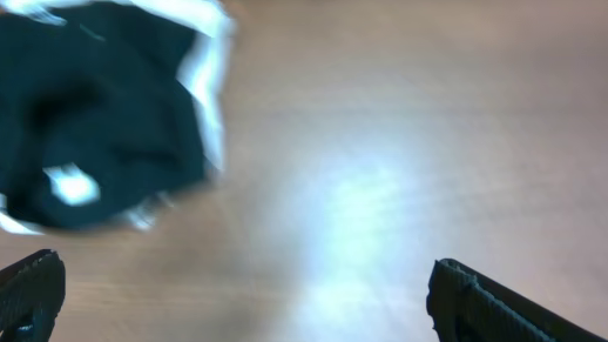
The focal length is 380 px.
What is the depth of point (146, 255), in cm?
44.7
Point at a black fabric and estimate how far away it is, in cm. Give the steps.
Pixel: (88, 105)
Edge pixels: (75, 8), (90, 223)
Apparent size = √((90 - 75)² + (223 - 8)²) = 216 px
Actual size ≈ 21.2 cm
Depth = focal length × actual size / apparent size = 380 × 21.2 / 216 = 37.3 cm
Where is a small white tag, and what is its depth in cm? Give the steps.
Pixel: (75, 188)
Edge pixels: (66, 166), (82, 205)
Apparent size = √((82 - 66)² + (205 - 166)²) = 42 px
Actual size ≈ 3.7 cm
Depth = focal length × actual size / apparent size = 380 × 3.7 / 42 = 33.5 cm
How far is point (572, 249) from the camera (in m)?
0.42
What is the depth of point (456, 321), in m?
0.08
